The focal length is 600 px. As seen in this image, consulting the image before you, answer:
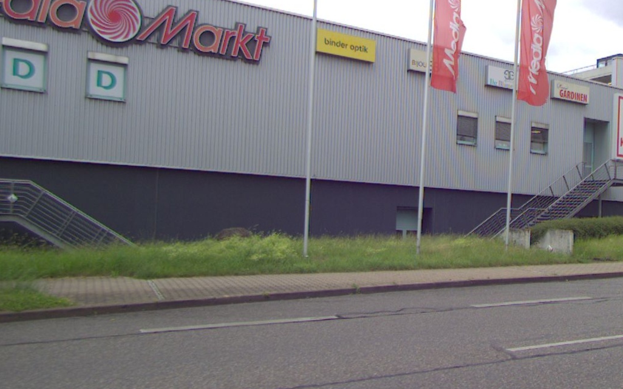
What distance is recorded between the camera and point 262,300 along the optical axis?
35.1ft

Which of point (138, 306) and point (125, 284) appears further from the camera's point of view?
point (125, 284)

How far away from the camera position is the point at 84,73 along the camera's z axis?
23.8 meters

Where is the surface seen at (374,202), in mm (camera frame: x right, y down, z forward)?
(3111, 407, 28773)

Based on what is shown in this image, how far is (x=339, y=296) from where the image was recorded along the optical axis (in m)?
11.4

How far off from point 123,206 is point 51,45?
609 cm

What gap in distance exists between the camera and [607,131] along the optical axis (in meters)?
35.4

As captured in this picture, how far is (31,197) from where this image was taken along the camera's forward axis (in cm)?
2265

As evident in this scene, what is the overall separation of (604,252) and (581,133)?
61.2 ft

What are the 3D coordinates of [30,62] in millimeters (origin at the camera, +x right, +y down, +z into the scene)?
(-9826, -4496, 23049)

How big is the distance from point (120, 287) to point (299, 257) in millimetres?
4828

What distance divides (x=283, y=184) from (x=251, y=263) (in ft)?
41.3

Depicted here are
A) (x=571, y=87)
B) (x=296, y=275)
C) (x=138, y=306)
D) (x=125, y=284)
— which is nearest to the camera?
(x=138, y=306)

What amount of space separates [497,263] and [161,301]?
31.5ft

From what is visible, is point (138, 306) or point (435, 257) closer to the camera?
point (138, 306)

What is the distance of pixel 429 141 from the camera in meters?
29.9

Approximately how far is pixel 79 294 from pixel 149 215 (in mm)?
14012

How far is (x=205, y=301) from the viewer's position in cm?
1098

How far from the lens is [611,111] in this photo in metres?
35.4

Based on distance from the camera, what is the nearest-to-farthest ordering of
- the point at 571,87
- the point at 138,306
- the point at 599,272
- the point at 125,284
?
the point at 138,306 → the point at 125,284 → the point at 599,272 → the point at 571,87

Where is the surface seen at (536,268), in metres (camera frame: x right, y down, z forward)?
(5.92, 1.88, 15.06)

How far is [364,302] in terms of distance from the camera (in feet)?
34.2

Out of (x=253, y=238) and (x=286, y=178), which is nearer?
(x=253, y=238)
